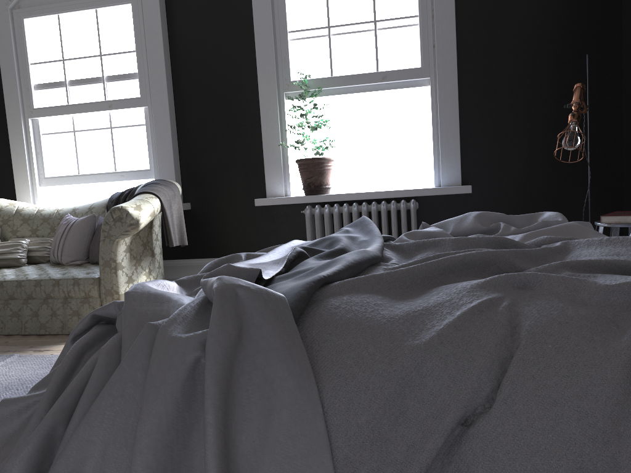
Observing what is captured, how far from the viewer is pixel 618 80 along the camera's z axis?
4.74 metres

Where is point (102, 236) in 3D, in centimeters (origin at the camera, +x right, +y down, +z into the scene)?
(-157, -8, 402)

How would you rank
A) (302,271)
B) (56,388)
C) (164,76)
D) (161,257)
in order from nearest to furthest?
(56,388) → (302,271) → (161,257) → (164,76)

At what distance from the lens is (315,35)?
5.11 m

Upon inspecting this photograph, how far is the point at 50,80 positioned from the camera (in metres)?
5.68

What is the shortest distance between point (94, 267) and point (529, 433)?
158 inches

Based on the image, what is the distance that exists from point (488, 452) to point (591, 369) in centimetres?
27

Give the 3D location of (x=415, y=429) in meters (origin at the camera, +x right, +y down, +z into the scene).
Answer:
(0.21, 0.38, 1.14)

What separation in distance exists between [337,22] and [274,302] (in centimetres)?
439

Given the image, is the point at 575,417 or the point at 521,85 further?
the point at 521,85

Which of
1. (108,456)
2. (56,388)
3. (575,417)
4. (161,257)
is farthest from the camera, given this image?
(161,257)

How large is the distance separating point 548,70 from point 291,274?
4123 millimetres

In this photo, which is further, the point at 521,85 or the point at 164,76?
the point at 164,76

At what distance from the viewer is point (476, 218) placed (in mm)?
2415

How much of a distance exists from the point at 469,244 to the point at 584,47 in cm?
367

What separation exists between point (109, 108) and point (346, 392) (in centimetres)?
519

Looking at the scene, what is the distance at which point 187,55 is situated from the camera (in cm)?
545

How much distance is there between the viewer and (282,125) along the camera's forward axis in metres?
5.24

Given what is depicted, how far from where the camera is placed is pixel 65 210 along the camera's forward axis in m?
5.27

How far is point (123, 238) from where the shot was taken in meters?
3.99

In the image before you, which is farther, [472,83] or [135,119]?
[135,119]

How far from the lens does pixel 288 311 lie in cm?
128

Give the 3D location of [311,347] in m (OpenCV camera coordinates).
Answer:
(-0.01, 0.23, 1.27)
